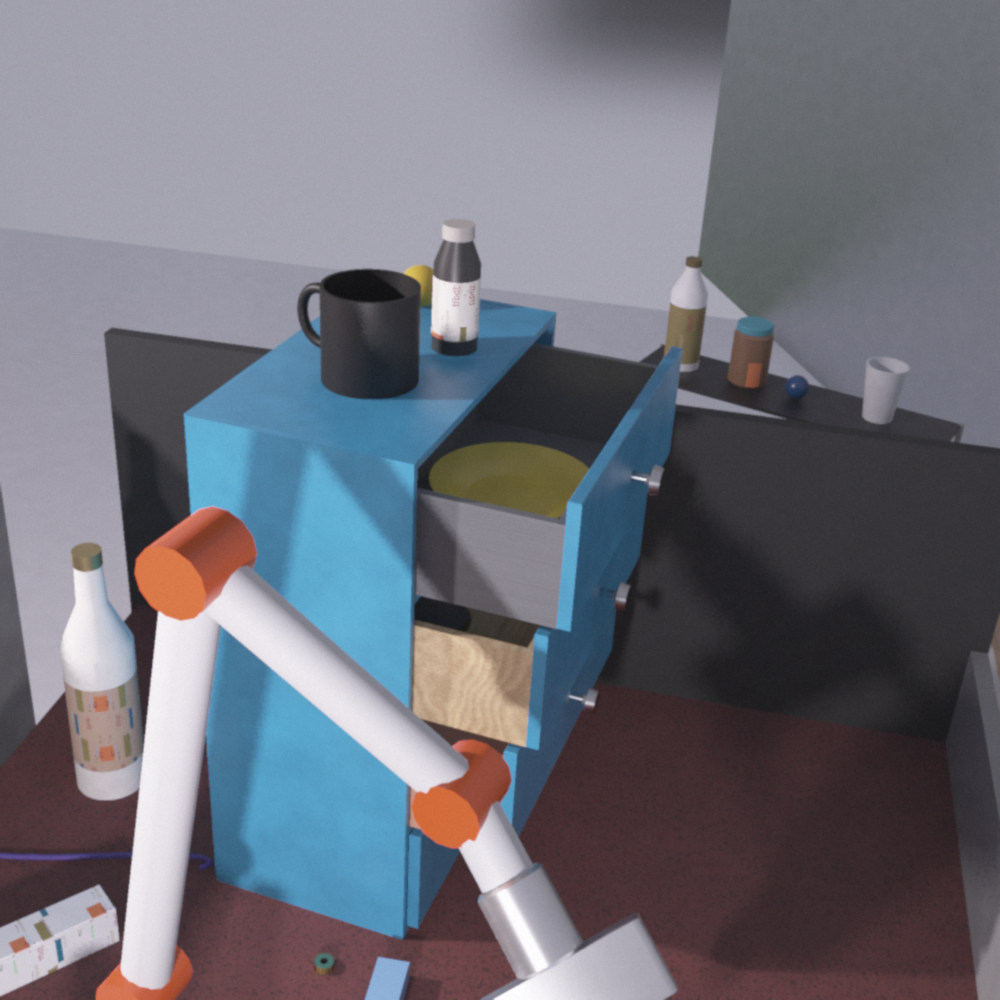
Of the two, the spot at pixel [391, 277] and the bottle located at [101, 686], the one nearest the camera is the spot at pixel [391, 277].
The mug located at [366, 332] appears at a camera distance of 1.13 meters.
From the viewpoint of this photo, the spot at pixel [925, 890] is 1.41 meters away.
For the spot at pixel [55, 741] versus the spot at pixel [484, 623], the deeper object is the spot at pixel [55, 741].
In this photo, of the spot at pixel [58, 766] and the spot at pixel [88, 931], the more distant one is the spot at pixel [58, 766].
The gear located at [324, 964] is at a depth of 1.27 meters.
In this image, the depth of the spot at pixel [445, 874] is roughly 1.38 meters.
